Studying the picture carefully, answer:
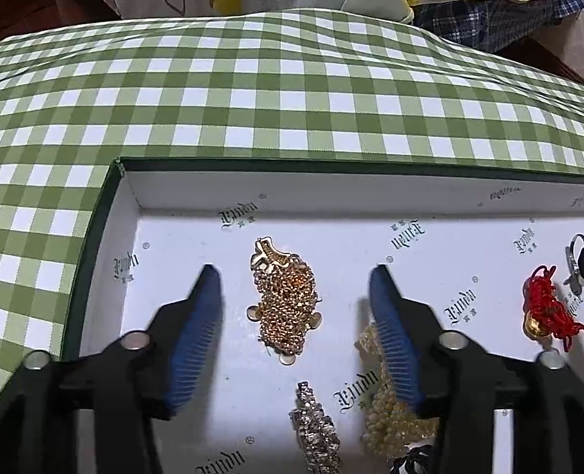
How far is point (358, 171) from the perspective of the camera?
0.132 meters

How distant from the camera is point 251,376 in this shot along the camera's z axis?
12.3 centimetres

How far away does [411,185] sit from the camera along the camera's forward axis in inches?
5.48

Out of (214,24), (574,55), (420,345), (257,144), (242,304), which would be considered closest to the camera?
(420,345)

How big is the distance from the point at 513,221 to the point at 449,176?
0.061 m

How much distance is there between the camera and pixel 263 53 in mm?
203

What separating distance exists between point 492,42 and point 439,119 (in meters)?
0.569

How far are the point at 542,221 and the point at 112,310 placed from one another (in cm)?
21.7

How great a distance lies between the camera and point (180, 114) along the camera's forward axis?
0.179 metres

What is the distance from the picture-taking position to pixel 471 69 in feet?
0.819

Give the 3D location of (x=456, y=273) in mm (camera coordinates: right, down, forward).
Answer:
(74, 18, 147)

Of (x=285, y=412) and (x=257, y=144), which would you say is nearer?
(x=285, y=412)

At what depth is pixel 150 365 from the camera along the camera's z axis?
7.6 centimetres

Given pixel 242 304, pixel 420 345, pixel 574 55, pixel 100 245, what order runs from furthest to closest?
1. pixel 574 55
2. pixel 242 304
3. pixel 100 245
4. pixel 420 345

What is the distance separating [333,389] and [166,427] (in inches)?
2.52

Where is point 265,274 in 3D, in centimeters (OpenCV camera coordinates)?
(-1.0, 1.5, 14.0)

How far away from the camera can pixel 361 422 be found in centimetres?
11.7

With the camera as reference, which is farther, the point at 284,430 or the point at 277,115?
the point at 277,115

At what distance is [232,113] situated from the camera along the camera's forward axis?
182 mm

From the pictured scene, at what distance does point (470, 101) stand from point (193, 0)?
0.473 metres

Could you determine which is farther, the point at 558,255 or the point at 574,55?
the point at 574,55

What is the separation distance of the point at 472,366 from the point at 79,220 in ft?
0.546

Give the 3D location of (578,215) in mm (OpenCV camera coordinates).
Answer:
(180, -6, 165)
